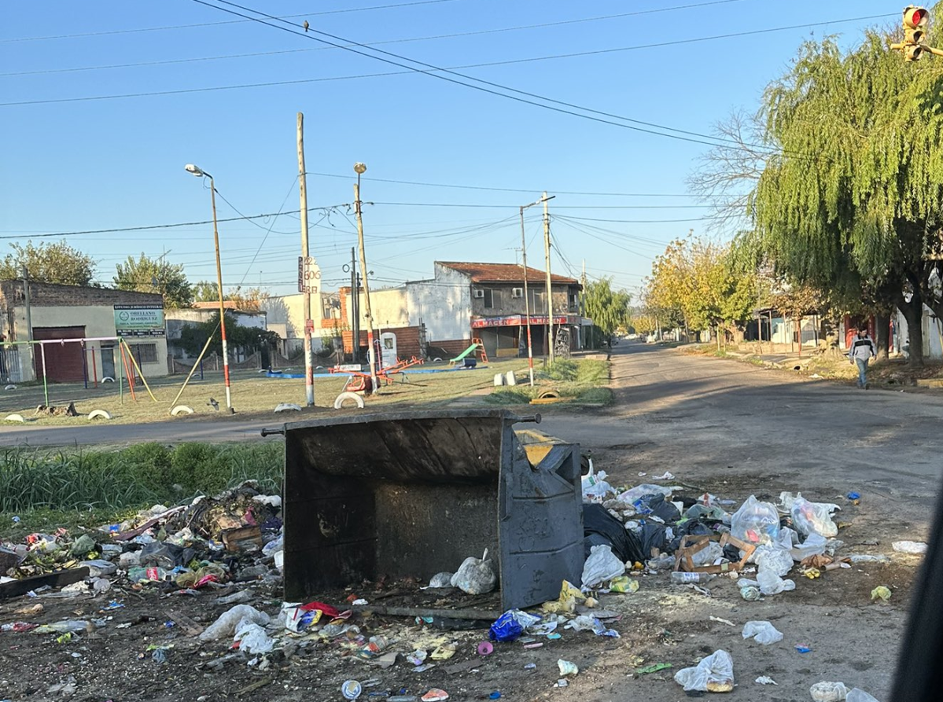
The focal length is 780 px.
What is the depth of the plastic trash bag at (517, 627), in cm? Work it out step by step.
Opposite edges: (489, 638), (541, 618)
True span ≈ 33.4 cm
Span in the image = √((541 - 489)² + (638 - 618)²) = 56 px
Distance = focal length × true span / span in the image = 780 × 33.4 / 56 = 465.2 cm
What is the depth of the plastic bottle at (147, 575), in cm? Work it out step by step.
Opposite edges: (127, 575), (166, 574)
True span ≈ 33.1 cm
Span in the image = √((166 - 127)² + (575 - 574)²) = 39 px
Distance = focal length × true span / span in the image = 780 × 33.1 / 39 = 662.0 cm
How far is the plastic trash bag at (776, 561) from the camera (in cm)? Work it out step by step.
Opposite edges: (753, 556), (793, 565)
True span ≈ 29.6 cm
Span in the image = √((793 - 753)² + (565 - 556)²) = 41 px
Distance = focal length × true span / span in the image = 780 × 29.6 / 41 = 563.1 cm
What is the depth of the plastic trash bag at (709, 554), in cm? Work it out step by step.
Opposite edges: (692, 555), (722, 554)
True span ≈ 23.3 cm
Span in the image = √((722 - 692)² + (555 - 554)²) = 30 px
Distance = focal length × true span / span in the image = 780 × 23.3 / 30 = 605.8 cm
